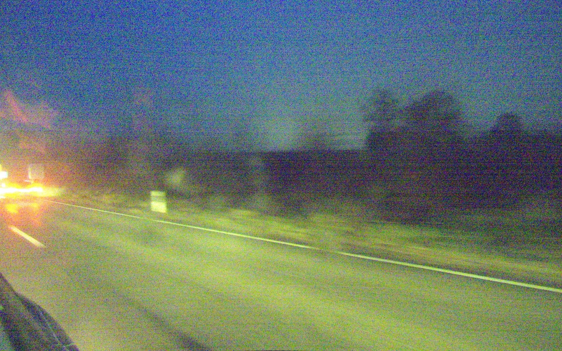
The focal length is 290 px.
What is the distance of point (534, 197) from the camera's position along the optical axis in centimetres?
707

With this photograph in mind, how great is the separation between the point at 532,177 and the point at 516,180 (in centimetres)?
33

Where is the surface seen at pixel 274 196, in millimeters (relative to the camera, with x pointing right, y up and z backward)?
(-85, -922, -12738)

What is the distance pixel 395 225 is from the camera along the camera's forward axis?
804 centimetres

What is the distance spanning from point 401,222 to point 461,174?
2052 millimetres

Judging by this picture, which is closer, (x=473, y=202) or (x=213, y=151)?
(x=473, y=202)

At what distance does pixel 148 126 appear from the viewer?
66.9ft

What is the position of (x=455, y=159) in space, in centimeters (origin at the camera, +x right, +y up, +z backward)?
(511, 41, -836)

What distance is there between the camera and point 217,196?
607 inches

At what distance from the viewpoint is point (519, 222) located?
668 centimetres

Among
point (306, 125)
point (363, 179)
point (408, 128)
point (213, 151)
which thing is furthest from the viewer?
point (213, 151)

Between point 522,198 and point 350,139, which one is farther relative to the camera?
point 350,139

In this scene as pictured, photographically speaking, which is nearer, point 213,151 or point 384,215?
point 384,215

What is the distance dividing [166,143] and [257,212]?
11678mm

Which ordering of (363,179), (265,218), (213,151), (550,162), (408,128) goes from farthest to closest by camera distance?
(213,151) → (265,218) → (363,179) → (408,128) → (550,162)

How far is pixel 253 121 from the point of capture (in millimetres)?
15252

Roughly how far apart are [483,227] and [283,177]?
7.60 m

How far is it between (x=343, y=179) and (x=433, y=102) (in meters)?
3.62

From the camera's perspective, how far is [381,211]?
29.5 ft

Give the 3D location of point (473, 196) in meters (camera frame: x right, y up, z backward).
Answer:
(5.50, -0.60, -8.18)

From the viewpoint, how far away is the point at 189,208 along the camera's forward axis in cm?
1486

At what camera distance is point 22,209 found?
1601cm

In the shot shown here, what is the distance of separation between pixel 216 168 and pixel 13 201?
574 inches
